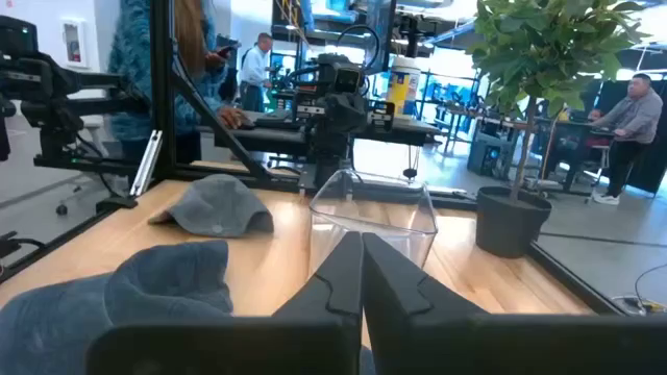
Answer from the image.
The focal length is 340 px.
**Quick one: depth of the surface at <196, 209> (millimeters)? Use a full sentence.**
The estimated depth of the surface at <196, 209> from the camera is 540 millimetres.

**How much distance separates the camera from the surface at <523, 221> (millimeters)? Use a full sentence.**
By my estimate, the surface at <523, 221> is 552 millimetres from the camera.

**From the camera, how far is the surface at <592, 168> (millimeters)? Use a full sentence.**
Relative to the camera, the surface at <592, 168> sits at a depth of 4444 millimetres.

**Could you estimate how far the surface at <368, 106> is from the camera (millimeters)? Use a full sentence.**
The camera is separated from the surface at <368, 106> by 594 millimetres.

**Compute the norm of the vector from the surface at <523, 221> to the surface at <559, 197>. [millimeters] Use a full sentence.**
Between the surface at <523, 221> and the surface at <559, 197>, the distance is 4625 millimetres.

